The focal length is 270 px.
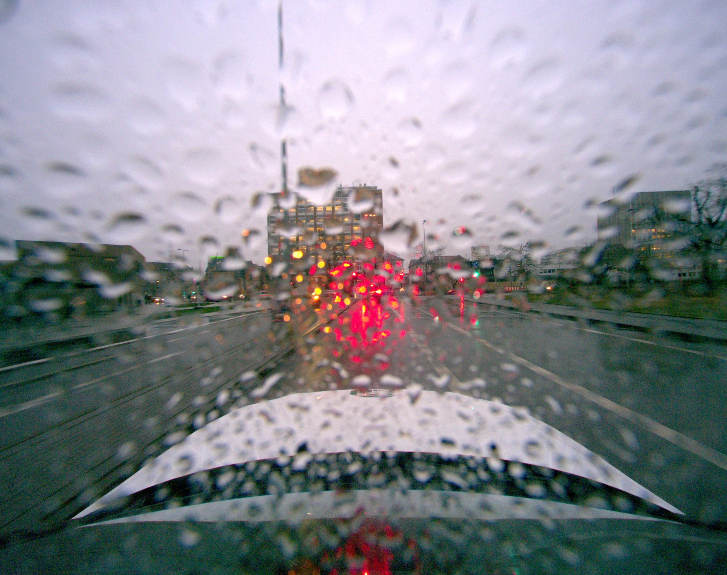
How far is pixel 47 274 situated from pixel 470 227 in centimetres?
3795

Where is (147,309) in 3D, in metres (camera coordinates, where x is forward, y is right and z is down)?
(14.45, -11.77, 1.26)

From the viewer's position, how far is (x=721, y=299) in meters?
14.1

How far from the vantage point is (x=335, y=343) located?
7.30m

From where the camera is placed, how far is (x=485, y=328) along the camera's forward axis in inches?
382

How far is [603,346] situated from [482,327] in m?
3.53

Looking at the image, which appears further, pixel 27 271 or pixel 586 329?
pixel 27 271

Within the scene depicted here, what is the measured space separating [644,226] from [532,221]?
12.8m

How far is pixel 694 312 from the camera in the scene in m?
11.1

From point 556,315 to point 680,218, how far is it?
75.8 ft

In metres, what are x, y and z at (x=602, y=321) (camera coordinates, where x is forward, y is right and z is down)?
(10.84, 9.34, 1.40)

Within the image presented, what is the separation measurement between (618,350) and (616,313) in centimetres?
818

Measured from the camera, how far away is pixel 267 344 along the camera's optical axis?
666 centimetres

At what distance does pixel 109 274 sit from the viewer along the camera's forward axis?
25.5m

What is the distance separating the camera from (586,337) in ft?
25.9

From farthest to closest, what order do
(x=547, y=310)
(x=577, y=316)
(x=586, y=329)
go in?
1. (x=547, y=310)
2. (x=577, y=316)
3. (x=586, y=329)

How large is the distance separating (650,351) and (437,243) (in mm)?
22175

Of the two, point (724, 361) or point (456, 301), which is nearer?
point (724, 361)

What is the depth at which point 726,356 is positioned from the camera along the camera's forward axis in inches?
223

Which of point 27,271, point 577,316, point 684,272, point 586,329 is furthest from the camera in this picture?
point 684,272

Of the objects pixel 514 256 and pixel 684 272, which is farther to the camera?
pixel 684 272

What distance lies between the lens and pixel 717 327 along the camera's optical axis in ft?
27.1

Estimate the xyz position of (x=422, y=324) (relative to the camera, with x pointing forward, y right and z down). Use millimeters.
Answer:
(34004, 6739, 4770)
